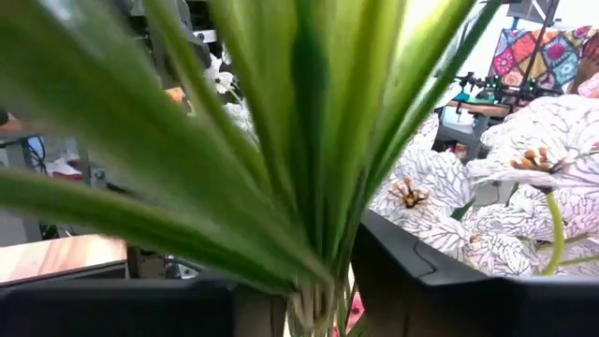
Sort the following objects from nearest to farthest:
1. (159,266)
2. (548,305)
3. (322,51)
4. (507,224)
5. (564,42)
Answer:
(548,305)
(322,51)
(507,224)
(159,266)
(564,42)

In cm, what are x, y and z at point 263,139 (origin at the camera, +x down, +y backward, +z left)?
(-0.6, -6.8, 0.8)

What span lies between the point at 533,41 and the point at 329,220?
14.806 feet

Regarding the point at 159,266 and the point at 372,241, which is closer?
the point at 372,241

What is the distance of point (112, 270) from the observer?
1.345 feet

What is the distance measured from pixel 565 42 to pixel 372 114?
4.775 metres

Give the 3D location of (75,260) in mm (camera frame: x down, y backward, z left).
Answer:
(139, -438, 324)

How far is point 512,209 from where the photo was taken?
118 mm

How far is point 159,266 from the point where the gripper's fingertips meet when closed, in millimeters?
360

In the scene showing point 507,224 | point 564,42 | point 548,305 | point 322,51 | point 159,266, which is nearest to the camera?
point 548,305

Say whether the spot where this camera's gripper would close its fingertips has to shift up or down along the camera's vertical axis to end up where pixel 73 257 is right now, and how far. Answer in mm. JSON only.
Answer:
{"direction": "down", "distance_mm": 117}

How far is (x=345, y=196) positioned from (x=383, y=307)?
0.029 metres

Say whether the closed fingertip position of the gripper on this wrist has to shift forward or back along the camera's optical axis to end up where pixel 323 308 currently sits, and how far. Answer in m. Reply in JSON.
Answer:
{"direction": "back", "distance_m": 0.028}

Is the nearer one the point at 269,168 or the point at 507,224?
the point at 269,168

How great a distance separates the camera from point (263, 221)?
0.217 ft

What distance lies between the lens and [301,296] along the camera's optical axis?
7.9cm

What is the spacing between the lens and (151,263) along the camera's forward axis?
15.29 inches

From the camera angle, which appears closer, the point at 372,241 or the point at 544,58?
the point at 372,241

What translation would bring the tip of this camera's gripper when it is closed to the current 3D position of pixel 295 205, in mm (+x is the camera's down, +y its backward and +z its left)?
(-9, 36, 11)

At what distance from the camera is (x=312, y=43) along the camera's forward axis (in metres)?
0.062

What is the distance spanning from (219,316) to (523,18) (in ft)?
15.104

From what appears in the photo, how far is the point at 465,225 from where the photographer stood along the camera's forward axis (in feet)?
0.376

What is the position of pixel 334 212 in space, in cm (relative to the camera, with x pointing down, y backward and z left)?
(1.1, -7.5, -0.9)

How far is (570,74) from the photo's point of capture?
351.6cm

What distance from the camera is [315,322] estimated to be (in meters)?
0.082

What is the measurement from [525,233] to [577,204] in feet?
0.069

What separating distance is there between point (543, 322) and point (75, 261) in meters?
0.546
